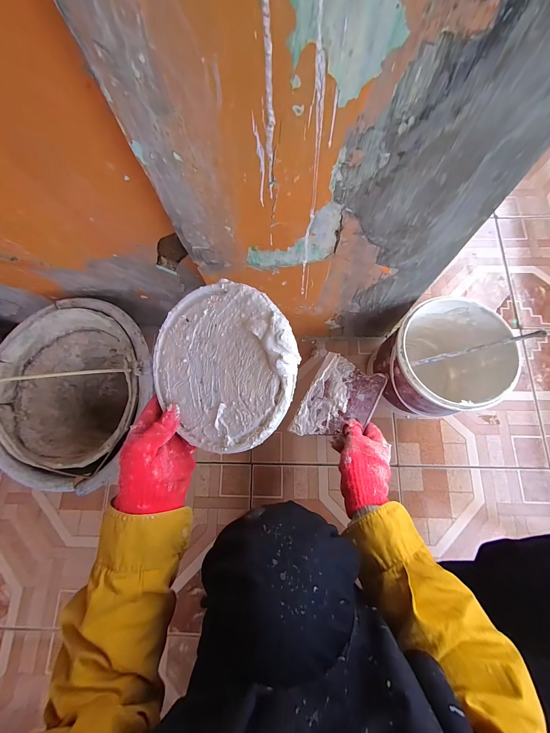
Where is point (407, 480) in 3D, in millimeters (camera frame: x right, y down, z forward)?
(268, 230, 565)

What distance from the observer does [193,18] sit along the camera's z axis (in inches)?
6.19

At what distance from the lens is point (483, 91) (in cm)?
19.0

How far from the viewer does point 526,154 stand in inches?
9.26

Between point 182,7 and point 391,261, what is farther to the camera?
point 391,261

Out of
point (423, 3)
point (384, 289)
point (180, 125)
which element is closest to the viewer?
point (423, 3)

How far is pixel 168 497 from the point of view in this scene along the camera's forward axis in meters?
0.299

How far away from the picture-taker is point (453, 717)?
19.6 cm

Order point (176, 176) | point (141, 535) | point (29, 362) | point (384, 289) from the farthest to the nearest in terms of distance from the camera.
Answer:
point (29, 362)
point (384, 289)
point (141, 535)
point (176, 176)

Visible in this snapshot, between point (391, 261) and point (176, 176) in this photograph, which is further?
point (391, 261)

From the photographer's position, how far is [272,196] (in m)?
0.267

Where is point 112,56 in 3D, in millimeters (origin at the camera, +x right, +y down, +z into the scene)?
(-100, -192, 172)

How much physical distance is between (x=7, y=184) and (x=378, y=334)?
0.633 metres

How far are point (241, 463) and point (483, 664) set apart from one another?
428 mm

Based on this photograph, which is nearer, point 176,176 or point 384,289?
point 176,176

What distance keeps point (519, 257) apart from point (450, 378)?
390 millimetres

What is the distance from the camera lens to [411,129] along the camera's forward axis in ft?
0.702

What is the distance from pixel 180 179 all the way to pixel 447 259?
33.8cm

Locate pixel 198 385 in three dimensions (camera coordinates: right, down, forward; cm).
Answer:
(-8.3, 2.0, 30.1)

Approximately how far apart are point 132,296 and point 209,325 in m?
0.315

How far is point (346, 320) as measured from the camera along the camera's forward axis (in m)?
0.557

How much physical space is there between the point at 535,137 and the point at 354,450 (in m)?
0.358

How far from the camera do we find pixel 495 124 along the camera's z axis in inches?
8.31
